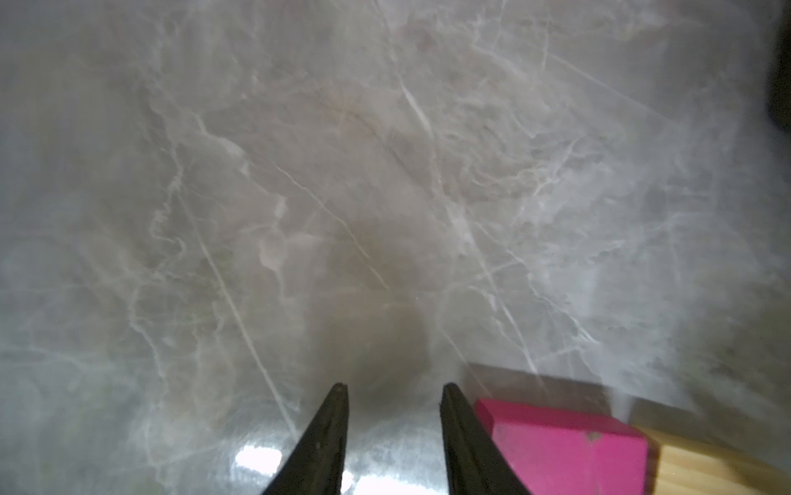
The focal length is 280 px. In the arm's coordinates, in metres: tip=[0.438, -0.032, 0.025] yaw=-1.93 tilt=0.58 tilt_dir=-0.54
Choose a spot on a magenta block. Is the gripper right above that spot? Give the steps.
Magenta block: pixel (569, 452)
Where the gripper would land: (390, 388)
Offset right in the image ≈ 0.063 m
Offset up in the image ≈ -0.019 m
Image right, in the arm's axes = (cos(yaw), sin(yaw)) = (cos(-1.93), sin(-1.93)) = (-0.352, -0.936)
Image up, in the arm's axes = (-sin(yaw), cos(yaw)) = (0.936, -0.352)
Move = offset right * image right + offset up * image up = 0.063 * (-0.352, -0.936) + (-0.019) * (0.936, -0.352) = (-0.040, -0.052) m
Target = tip + move = (0.438, -0.032) + (-0.040, -0.052) = (0.398, -0.084) m
Length of the move = sqrt((-0.040)^2 + (-0.052)^2) = 0.066 m
Lined up (within 0.02 m)? 0.066 >= 0.02, so no
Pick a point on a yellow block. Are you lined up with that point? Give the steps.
Yellow block: pixel (690, 468)
Where the gripper would land: (390, 388)
Offset right in the image ≈ 0.112 m
Offset up in the image ≈ -0.027 m
Image right, in the arm's axes = (cos(yaw), sin(yaw)) = (cos(-1.93), sin(-1.93)) = (-0.352, -0.936)
Image up, in the arm's axes = (-sin(yaw), cos(yaw)) = (0.936, -0.352)
Move = offset right * image right + offset up * image up = 0.112 * (-0.352, -0.936) + (-0.027) * (0.936, -0.352) = (-0.065, -0.095) m
Target = tip + move = (0.438, -0.032) + (-0.065, -0.095) = (0.373, -0.127) m
Length of the move = sqrt((-0.065)^2 + (-0.095)^2) = 0.115 m
Lined up (within 0.02 m)? 0.115 >= 0.02, so no
